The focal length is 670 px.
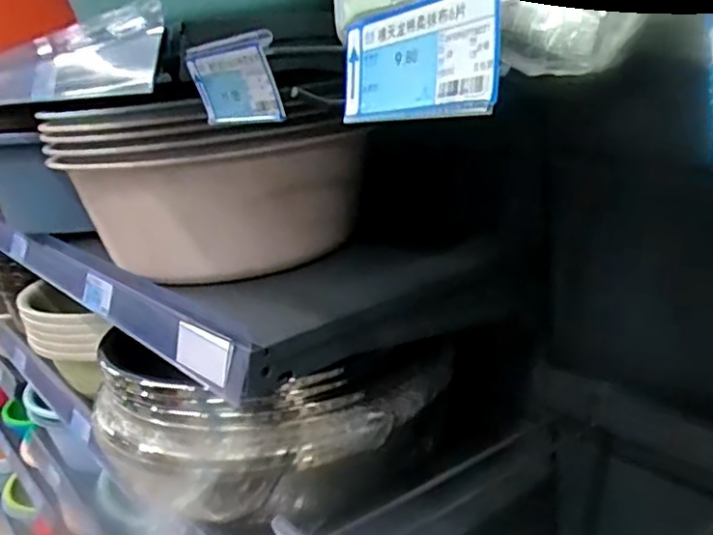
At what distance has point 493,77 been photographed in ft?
0.687

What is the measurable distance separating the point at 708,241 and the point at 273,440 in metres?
0.417

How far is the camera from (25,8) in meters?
1.206

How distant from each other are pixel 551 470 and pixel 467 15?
65.1 centimetres

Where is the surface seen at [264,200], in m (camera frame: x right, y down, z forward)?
(-0.088, -0.064, 0.646)

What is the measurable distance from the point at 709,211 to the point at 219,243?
17.16 inches

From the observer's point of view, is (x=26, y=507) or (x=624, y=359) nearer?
(x=624, y=359)

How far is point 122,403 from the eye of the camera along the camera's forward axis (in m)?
0.723

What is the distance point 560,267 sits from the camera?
27.88 inches

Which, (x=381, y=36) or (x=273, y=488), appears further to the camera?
(x=273, y=488)

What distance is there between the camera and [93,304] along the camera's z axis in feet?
2.490

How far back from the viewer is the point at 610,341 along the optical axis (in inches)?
25.30

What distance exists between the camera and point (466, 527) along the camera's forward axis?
0.661 m

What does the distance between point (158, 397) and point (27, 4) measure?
0.889 m

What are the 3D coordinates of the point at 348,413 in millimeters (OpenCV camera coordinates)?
(-7, 133, 614)

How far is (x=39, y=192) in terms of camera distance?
1077mm

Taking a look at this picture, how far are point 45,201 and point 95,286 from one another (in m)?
0.400

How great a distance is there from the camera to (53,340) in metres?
1.089

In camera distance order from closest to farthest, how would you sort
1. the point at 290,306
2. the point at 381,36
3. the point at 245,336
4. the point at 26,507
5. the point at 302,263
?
the point at 381,36
the point at 245,336
the point at 290,306
the point at 302,263
the point at 26,507

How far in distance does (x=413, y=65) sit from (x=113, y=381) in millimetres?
587

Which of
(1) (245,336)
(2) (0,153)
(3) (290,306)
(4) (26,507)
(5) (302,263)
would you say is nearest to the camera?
(1) (245,336)

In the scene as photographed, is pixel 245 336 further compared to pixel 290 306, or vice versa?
pixel 290 306

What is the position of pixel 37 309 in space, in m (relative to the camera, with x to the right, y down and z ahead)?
(-0.537, 0.071, 1.133)
